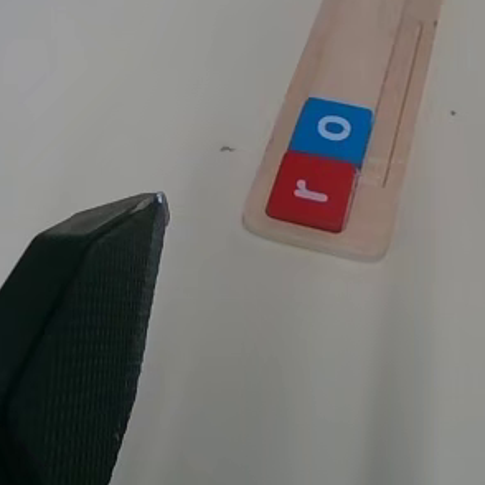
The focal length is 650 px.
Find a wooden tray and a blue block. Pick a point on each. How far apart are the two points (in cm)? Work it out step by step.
Wooden tray: at (370, 43), depth: about 33.5 cm
Blue block: at (332, 129), depth: about 29.3 cm
Gap across the image: about 5.0 cm
Depth gap = 33.5 - 29.3 = 4.2 cm
Distance = sqrt(gap across the image^2 + depth gap^2) = sqrt(5.0^2 + 4.2^2) = 6.5 cm
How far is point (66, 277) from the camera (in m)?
0.069
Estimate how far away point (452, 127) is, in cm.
30.5
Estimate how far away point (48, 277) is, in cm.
6.9
